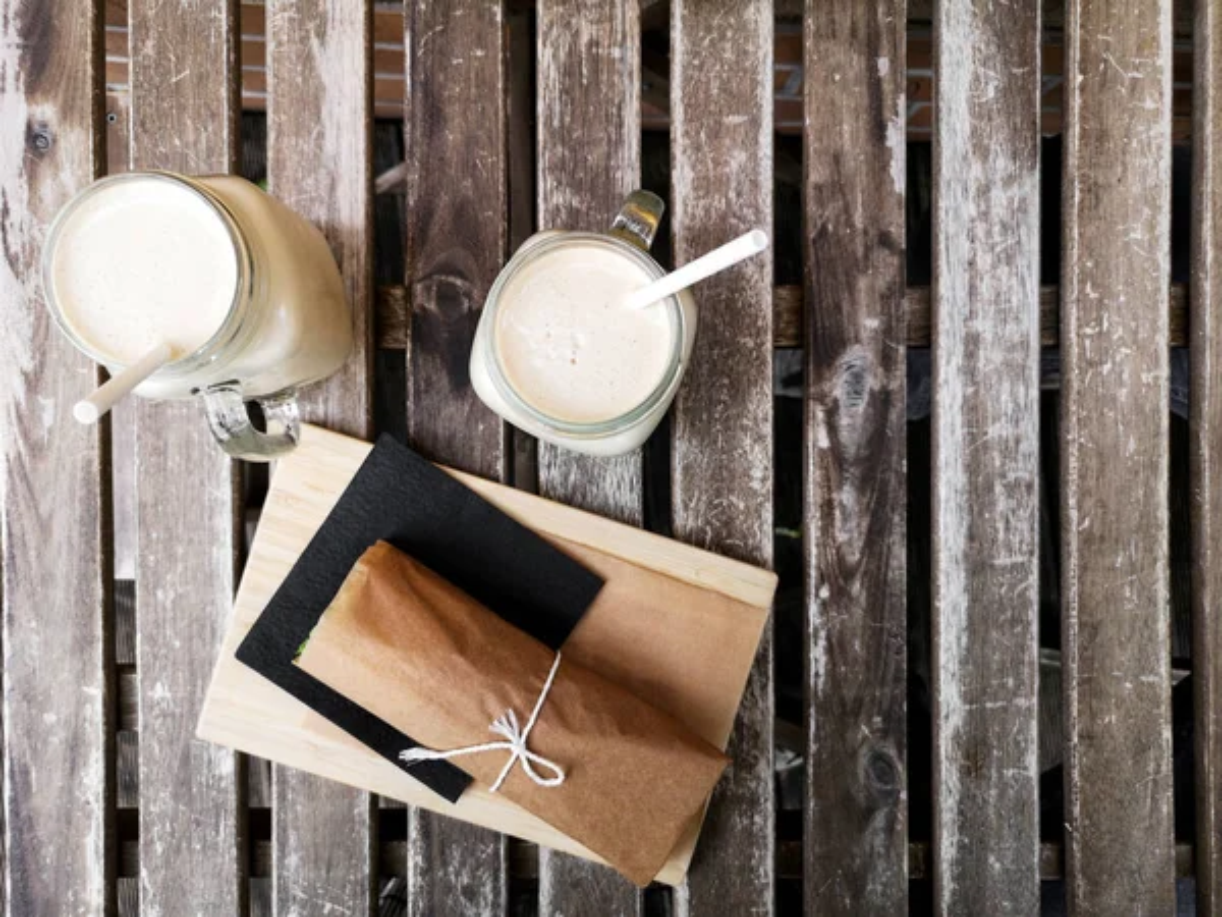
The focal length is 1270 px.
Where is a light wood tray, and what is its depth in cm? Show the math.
Pixel: (365, 769)
Edges: (227, 634), (752, 646)
Size in the image = √((752 - 227)² + (646 - 634)²) = 525 px
Physical size ≈ 24.1 cm
Distance from the camera = focal length · physical size / size in the image = 1270 · 24.1 / 525 = 58.3 cm
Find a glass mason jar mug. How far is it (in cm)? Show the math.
Pixel: (202, 294)
Edges: (64, 208), (332, 371)
Size in the image = √((332 - 64)² + (371 - 208)²) = 314 px
Physical size ≈ 12.1 cm
Distance from the camera = focal length · physical size / size in the image = 1270 · 12.1 / 314 = 48.9 cm
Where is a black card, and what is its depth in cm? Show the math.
Pixel: (432, 543)
Edges: (241, 661), (530, 530)
Size in the image = √((530 - 241)² + (661 - 530)²) = 317 px
Physical size ≈ 14.5 cm
Distance from the camera = focal length · physical size / size in the image = 1270 · 14.5 / 317 = 58.1 cm
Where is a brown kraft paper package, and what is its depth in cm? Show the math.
Pixel: (493, 677)
Edges: (335, 600), (689, 820)
Size in the image = √((689 - 335)² + (820 - 600)²) = 417 px
Physical size ≈ 17.9 cm
Distance from the camera = focal length · physical size / size in the image = 1270 · 17.9 / 417 = 54.5 cm
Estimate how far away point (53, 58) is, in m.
0.583
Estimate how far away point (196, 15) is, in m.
0.583
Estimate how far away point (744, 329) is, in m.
0.586
